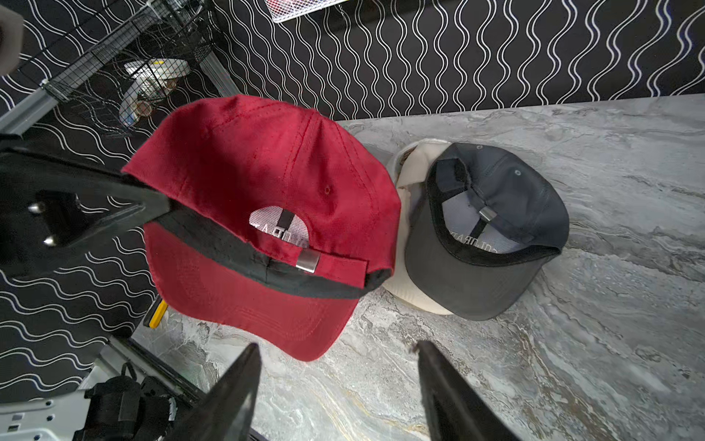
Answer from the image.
1. To move the view from the red strap at pixel column 340, row 268 over to the grey cap at pixel column 496, row 214, should the camera pan left or right?
right
2. Does `assert z(the red strap at pixel column 340, row 268) >= z(the grey cap at pixel column 496, row 214)` pass, with z the distance along the camera's optical axis?
no
3. Two claims: the red strap at pixel column 340, row 268 is to the left of the grey cap at pixel column 496, row 214, or the red strap at pixel column 340, row 268 is to the right of the grey cap at pixel column 496, row 214, from the camera's view. Which direction appears in the false claim: left or right?
right
4. If the camera focused exactly on the red strap at pixel column 340, row 268, would the cream cap at pixel column 413, row 163 be blurred because it lies in front of the focus or behind the focus?
behind the focus
